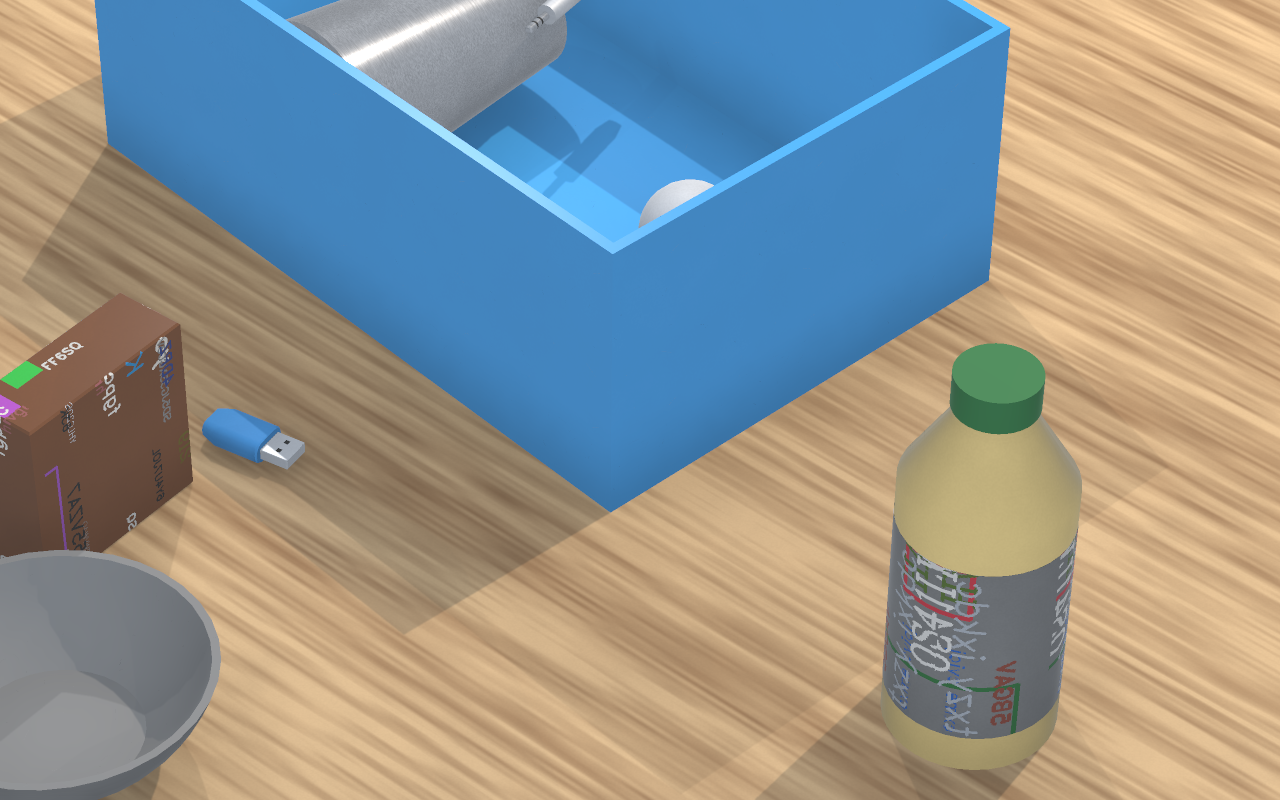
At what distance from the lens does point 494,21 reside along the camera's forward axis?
160.1 cm

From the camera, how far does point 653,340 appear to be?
1.437 meters

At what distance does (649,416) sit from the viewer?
4.787ft

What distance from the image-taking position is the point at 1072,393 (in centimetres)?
152.6

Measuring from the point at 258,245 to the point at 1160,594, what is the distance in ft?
1.261

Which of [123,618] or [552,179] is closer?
[123,618]

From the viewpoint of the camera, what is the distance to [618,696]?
4.595ft

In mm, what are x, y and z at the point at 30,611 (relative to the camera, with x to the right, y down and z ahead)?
(-211, 73, 1402)

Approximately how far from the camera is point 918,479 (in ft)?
4.325

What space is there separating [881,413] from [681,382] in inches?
3.66

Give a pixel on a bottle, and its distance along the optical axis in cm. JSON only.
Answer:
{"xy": [981, 570], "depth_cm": 131.6}

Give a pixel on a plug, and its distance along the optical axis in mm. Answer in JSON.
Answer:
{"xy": [251, 438], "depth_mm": 1487}

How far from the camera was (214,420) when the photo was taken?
149.5cm

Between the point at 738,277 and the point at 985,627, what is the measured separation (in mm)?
188

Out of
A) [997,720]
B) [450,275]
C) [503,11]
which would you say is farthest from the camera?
[503,11]

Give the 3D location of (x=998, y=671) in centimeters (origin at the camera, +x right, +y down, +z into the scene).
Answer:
(11.9, 9.0, 134.5)

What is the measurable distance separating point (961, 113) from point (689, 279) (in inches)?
5.48

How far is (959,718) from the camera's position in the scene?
1360 millimetres

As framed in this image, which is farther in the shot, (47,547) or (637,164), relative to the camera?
(637,164)
